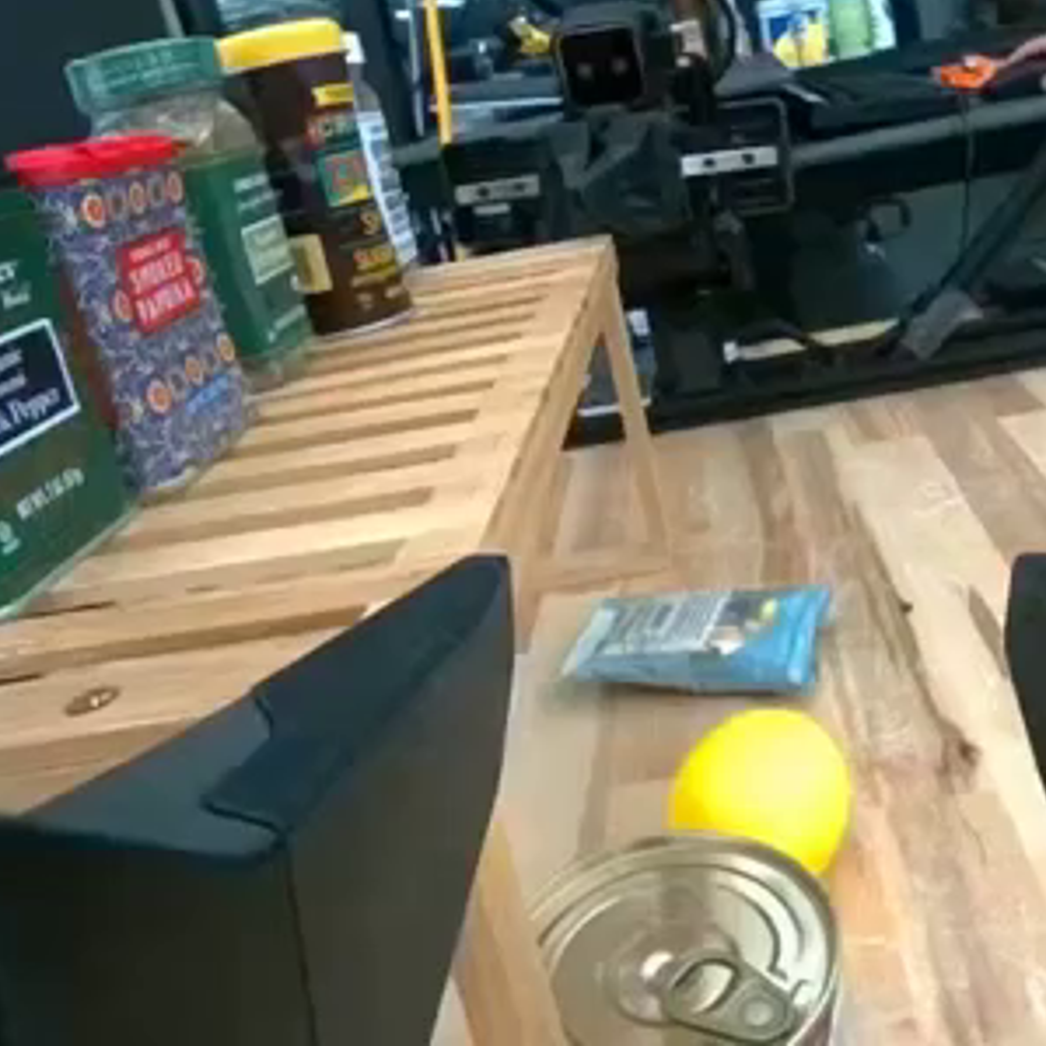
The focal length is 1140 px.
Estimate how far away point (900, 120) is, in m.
1.22
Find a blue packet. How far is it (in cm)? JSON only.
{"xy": [690, 641], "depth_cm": 45.9}
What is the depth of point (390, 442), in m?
0.28
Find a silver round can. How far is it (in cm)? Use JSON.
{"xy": [690, 953], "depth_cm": 28.0}
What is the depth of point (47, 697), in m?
0.18
